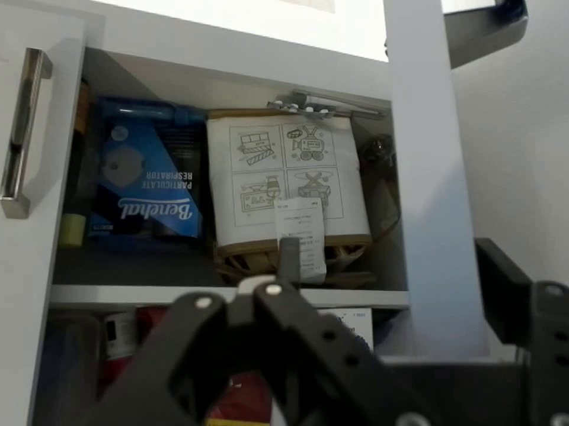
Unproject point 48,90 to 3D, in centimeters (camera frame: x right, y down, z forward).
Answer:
(-21.4, -11.2, 40.3)

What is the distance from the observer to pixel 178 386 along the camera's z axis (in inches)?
3.51

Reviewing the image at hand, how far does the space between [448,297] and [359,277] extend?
1.308ft

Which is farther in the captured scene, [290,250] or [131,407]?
[290,250]

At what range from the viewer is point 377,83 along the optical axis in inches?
21.21

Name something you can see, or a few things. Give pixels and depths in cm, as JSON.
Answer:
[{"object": "white printed package", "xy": [286, 160], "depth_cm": 52.9}, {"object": "blue Benehal respirator box", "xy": [156, 183], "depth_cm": 56.0}]

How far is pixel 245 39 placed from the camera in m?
0.506

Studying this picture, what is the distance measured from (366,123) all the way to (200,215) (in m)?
0.247

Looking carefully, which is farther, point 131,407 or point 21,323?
point 21,323

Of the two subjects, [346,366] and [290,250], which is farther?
[290,250]

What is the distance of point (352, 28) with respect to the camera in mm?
975

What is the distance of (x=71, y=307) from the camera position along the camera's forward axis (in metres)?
0.418

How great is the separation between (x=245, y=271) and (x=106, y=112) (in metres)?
0.266

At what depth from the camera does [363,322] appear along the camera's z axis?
1.617 ft

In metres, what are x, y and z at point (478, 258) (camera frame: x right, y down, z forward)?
(0.068, 0.016, 0.150)

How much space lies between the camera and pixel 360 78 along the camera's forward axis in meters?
0.535

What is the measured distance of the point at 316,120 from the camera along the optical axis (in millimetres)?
552

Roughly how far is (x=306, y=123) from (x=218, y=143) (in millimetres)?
113
